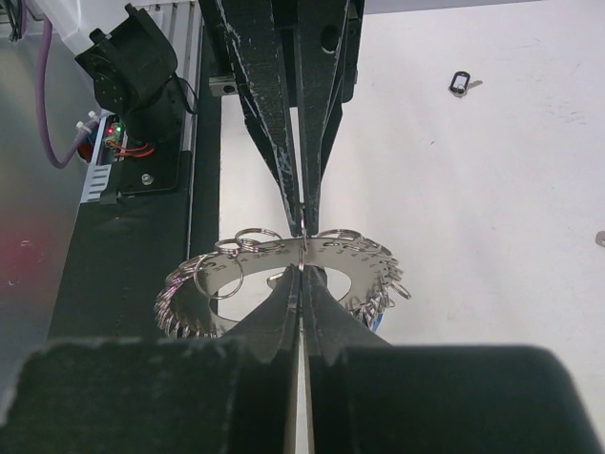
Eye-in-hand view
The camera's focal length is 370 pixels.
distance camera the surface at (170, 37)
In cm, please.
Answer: 60.0
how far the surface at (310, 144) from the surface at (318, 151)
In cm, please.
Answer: 0.4
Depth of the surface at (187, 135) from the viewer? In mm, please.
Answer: 483
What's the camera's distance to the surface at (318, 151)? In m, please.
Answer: 0.158
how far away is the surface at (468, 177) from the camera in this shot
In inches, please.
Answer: 17.5
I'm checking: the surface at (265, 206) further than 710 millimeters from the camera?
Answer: no
